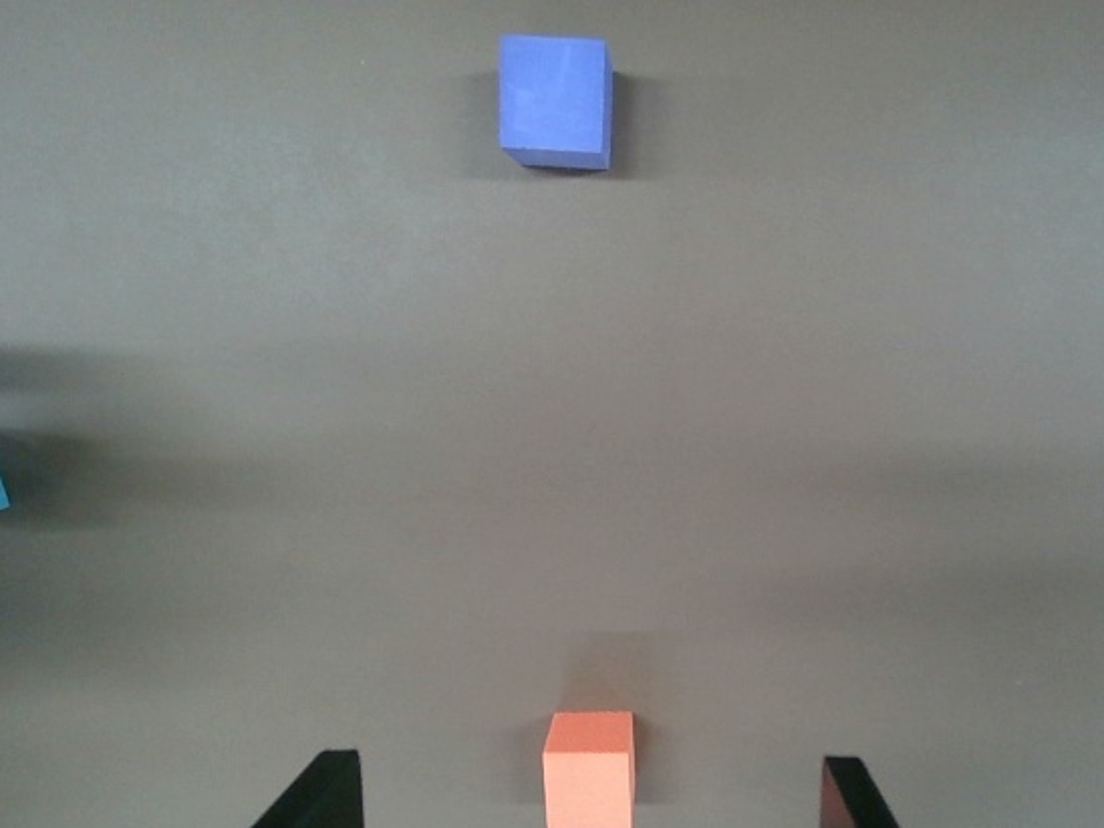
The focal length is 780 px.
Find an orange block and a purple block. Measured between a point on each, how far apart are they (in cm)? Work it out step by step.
Orange block: at (589, 770), depth ≈ 55.1 cm
Purple block: at (555, 101), depth ≈ 44.1 cm
Offset across the image ≈ 42.1 cm
Depth offset = 55.1 - 44.1 = 11.0 cm
Distance = sqrt(offset across the image^2 + depth offset^2) = sqrt(42.1^2 + 11.0^2) = 43.5 cm
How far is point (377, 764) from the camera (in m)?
0.611
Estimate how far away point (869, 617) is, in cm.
57.5
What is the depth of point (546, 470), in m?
0.553
